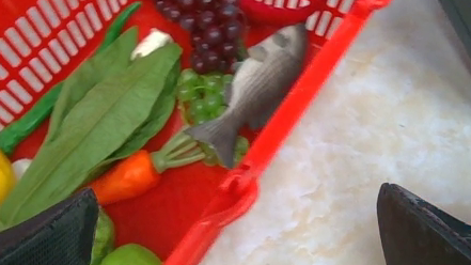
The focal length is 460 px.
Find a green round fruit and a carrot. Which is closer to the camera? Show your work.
Green round fruit: at (130, 264), depth ≈ 39.2 cm
Carrot: at (130, 178), depth ≈ 44.9 cm
Depths: 39.2 < 44.9
Closer: green round fruit
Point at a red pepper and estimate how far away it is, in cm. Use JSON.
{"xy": [262, 13], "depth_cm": 53.6}
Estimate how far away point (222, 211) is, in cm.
23.6
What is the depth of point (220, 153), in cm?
43.6
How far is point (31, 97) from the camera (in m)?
0.506
